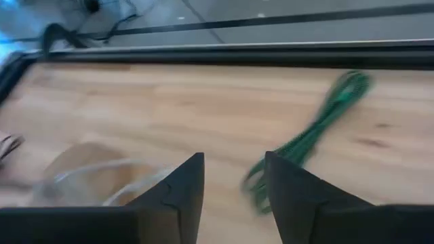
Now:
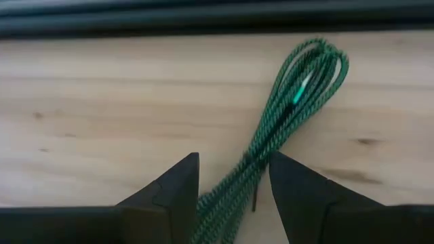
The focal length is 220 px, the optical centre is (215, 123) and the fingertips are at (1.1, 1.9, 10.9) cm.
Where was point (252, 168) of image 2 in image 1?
[312, 133]
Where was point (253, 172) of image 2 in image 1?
[312, 135]
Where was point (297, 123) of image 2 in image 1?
[340, 112]
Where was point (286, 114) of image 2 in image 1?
[333, 106]
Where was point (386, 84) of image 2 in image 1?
[399, 97]
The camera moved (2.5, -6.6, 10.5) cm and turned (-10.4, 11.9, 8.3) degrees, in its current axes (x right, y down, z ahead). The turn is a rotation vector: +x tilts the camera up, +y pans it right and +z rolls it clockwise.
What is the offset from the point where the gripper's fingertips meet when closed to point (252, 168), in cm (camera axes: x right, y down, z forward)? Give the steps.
Match in image 1: (312, 133)
Lens distortion: small
Corrected for the turn = (312, 133) rotated by (10.4, -11.9, -8.3) degrees = (260, 83)
Shift in y = 83 - 168 = -85 px
Pixels from centre = 83 - 123 = -40 px
Depth = (focal length × move down - pixels from centre × move ahead) / shift = (220 × (-6.6) - (-40) × 10.5) / (-85) = (-1452 - (-420)) / (-85) = -1032 / (-85) = 12.1 cm
Right of the camera = (x - centre x) × depth / focal length = (252 - 215) × 12.1 / 220 = 2.0 cm
Down from the camera = (y - centre y) × depth / focal length = (168 - 123) × 12.1 / 220 = 2.5 cm
Offset = (right, down, depth) - fingertips = (2.0, 2.5, 12.1) - (1.1, 1.9, 10.9) = (0.9, 0.6, 1.2) cm
Would the fingertips close on that exact spot? maybe
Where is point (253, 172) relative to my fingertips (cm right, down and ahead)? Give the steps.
Match in image 1: (312, 135)
Lens distortion: small
Corrected for the turn = (312, 135) rotated by (10.4, -11.9, -8.3) degrees = (260, 85)
Shift in y = 85 - 172 = -87 px
Pixels from centre = 85 - 123 = -38 px
Depth = (focal length × move down - pixels from centre × move ahead) / shift = (220 × (-6.6) - (-38) × 10.5) / (-87) = (-1452 - (-399)) / (-87) = -1053 / (-87) = 12.1 cm
Right of the camera = (x - centre x) × depth / focal length = (253 - 215) × 12.1 / 220 = 2.1 cm
Down from the camera = (y - centre y) × depth / focal length = (172 - 123) × 12.1 / 220 = 2.7 cm
Offset = (right, down, depth) - fingertips = (2.1, 2.7, 12.1) - (1.1, 1.9, 10.9) = (1.0, 0.8, 1.2) cm
Would the fingertips close on that exact spot? maybe
